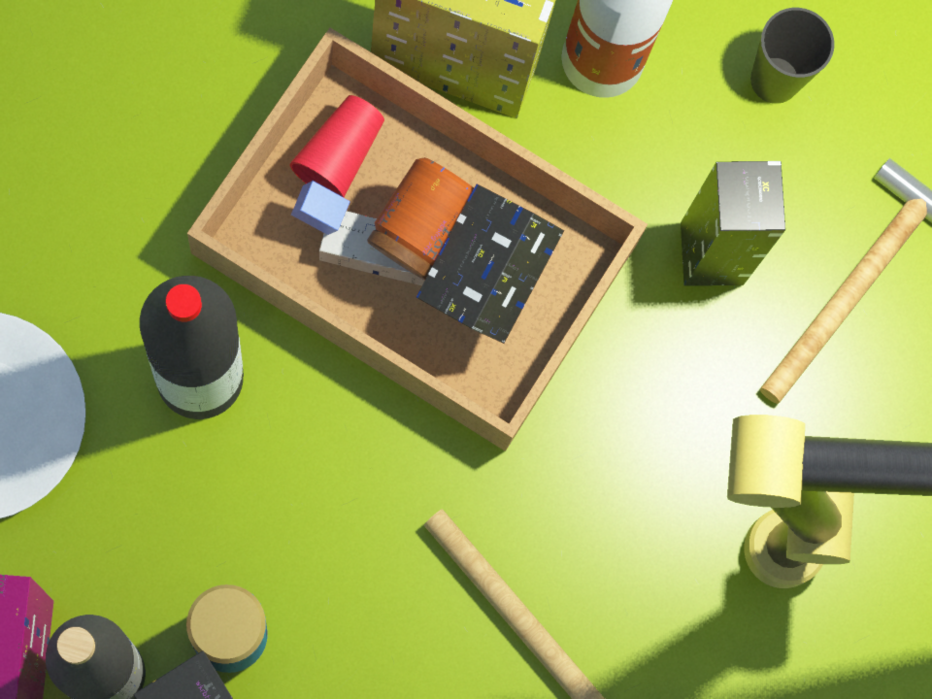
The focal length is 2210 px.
Measure the straight-line distance from the cup located at [339, 146] to the box located at [732, 222]. -> As the crow flies, the cup located at [339, 146] to the box located at [732, 222] is 0.41 metres.
How far is it from the jar located at [420, 216] over to the can located at [227, 627]? -> The real-world distance between the jar located at [420, 216] and the can located at [227, 627] is approximately 0.44 metres.
Depth estimate for the spot at pixel [647, 395], please. -> From where the picture was taken, the spot at pixel [647, 395] is about 2.26 metres away.
What's the z-distance of the jar located at [420, 216] from the camera? -> In camera coordinates, the jar located at [420, 216] has a depth of 2.15 metres.
Find the depth of the box located at [732, 222]. -> Along the camera's viewing axis, the box located at [732, 222] is 2.09 metres out.
Which is farther out, the spot at pixel [775, 454] or the cup located at [339, 146]? -> Measured from the camera, the farther of the spot at pixel [775, 454] and the cup located at [339, 146] is the cup located at [339, 146].
Estimate how far from the lens the can located at [227, 627] is. -> In this image, the depth of the can located at [227, 627] is roughly 2.07 metres.
